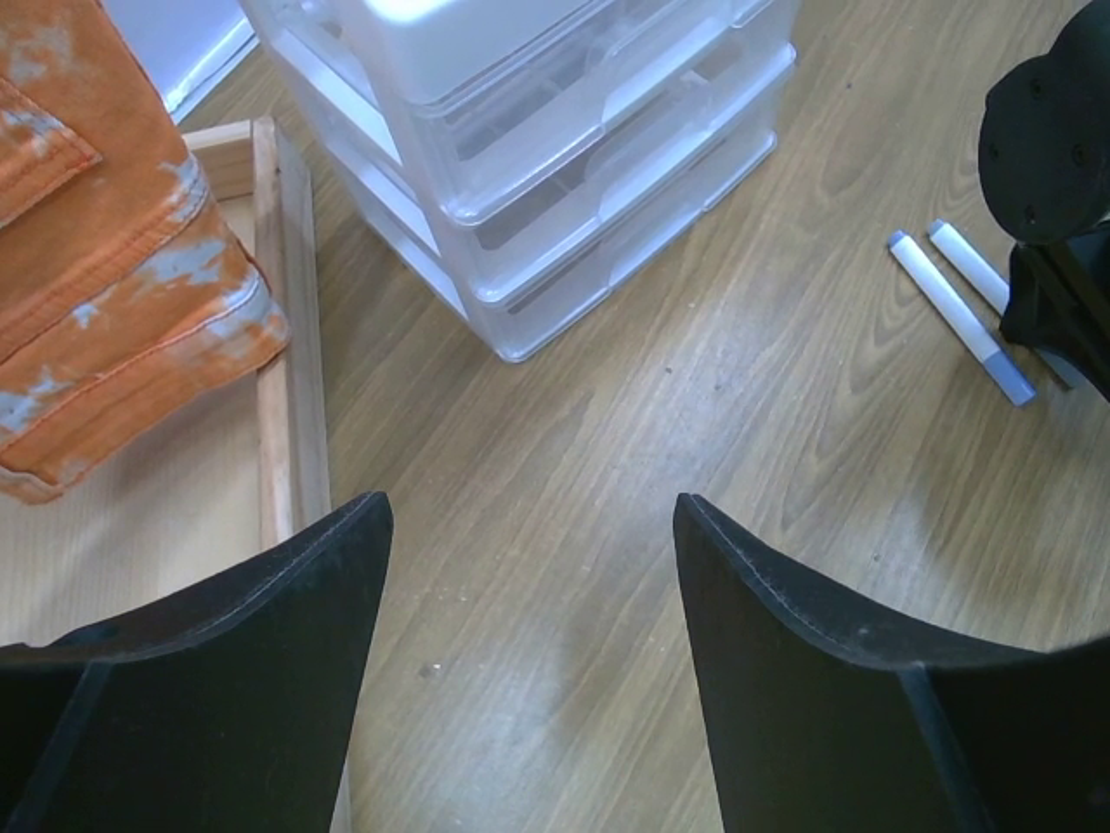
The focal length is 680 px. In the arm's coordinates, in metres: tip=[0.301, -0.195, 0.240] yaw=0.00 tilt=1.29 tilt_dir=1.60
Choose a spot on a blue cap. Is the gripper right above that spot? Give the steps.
Blue cap: pixel (1003, 372)
Spot straight below the gripper: (593, 633)
Error right in the picture: about 0.231 m
Error up in the picture: about 0.134 m
Picture right, in the arm's axes = (cos(yaw), sin(yaw)) = (cos(0.00), sin(0.00)) = (1.000, 0.000)
Picture up, in the arm's axes = (-sin(yaw), cos(yaw)) = (0.000, 1.000)
Move = error right * picture right + error up * picture up = 0.231 * (1.000, 0.000) + 0.134 * (0.000, 1.000) = (0.231, 0.134) m
Target = tip + move = (0.301, -0.195) + (0.231, 0.134) = (0.532, -0.061) m
Distance to move = sqrt(0.231^2 + 0.134^2) = 0.267 m
Lined up (within 0.02 m)? 0.267 >= 0.02, so no
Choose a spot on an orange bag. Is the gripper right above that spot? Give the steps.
Orange bag: pixel (136, 304)
Spot straight below the gripper: (593, 633)
Error right in the picture: about -0.193 m
Error up in the picture: about 0.126 m
Picture right, in the arm's axes = (cos(yaw), sin(yaw)) = (cos(0.00), sin(0.00)) = (1.000, 0.000)
Picture up, in the arm's axes = (-sin(yaw), cos(yaw)) = (0.000, 1.000)
Move = error right * picture right + error up * picture up = -0.193 * (1.000, 0.000) + 0.126 * (0.000, 1.000) = (-0.193, 0.126) m
Target = tip + move = (0.301, -0.195) + (-0.193, 0.126) = (0.108, -0.069) m
Distance to move = sqrt((-0.193)^2 + 0.126^2) = 0.230 m
Lined up (within 0.02 m)? 0.230 >= 0.02, so no
